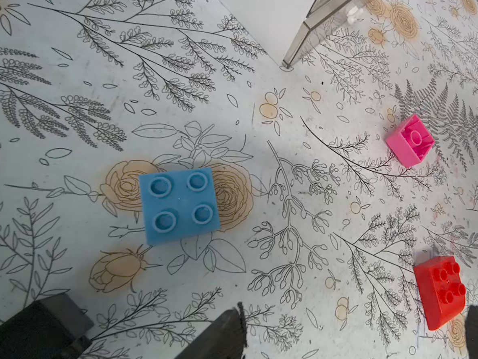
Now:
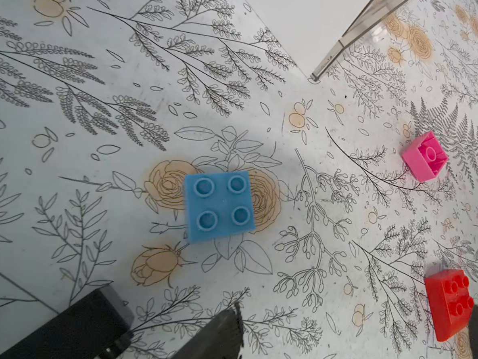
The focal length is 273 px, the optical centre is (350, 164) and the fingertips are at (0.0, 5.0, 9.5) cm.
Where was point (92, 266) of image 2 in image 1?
[45, 275]
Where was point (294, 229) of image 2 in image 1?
[269, 224]
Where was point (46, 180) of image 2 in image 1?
out of view
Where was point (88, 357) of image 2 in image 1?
out of view
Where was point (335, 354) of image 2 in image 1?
[318, 350]
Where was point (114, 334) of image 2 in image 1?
[61, 345]
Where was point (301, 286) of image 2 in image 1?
[278, 283]
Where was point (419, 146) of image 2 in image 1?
[403, 130]
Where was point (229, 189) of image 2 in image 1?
[188, 187]
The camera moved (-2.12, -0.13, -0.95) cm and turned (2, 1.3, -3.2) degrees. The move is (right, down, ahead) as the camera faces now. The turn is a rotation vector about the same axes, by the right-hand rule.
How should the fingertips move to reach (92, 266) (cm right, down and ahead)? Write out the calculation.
Match in image 1: (45, 275)
Lens distortion: small
Corrected for the turn = (45, 275) rotated by (-2, -1.3, 3.2) degrees = (20, 271)
Shift in x = 20 - 92 = -72 px
Pixels from centre = 20 - 350 = -330 px
Depth = (focal length · move right - pixels from centre · move ahead) / shift = (273 · (-2.12) - (-330) · (-0.95)) / (-72) = (-578.76 - 313.5) / (-72) = -892.26 / (-72) = 12.4 cm
Right of the camera ≈ -11.8 cm
Down from the camera ≈ 4.3 cm
Offset = (right, down, depth) - fingertips = (-11.8, 4.3, 12.4) - (0.0, 5.0, 9.5) = (-11.8, -0.7, 2.9) cm
Between the fingers? no
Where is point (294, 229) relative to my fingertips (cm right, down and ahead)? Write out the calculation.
Match in image 1: (269, 224)
Lens distortion: small
Corrected for the turn = (269, 224) rotated by (-2, -1.3, 3.2) degrees = (258, 230)
Shift in x = 258 - 294 = -36 px
Pixels from centre = 258 - 350 = -92 px
Depth = (focal length · move right - pixels from centre · move ahead) / shift = (273 · (-2.12) - (-92) · (-0.95)) / (-36) = (-578.76 - 87.4) / (-36) = -666.16 / (-36) = 18.5 cm
Right of the camera ≈ -3.8 cm
Down from the camera ≈ 4.1 cm
Offset = (right, down, depth) - fingertips = (-3.8, 4.1, 18.5) - (0.0, 5.0, 9.5) = (-3.8, -0.9, 9.0) cm
Between the fingers? no
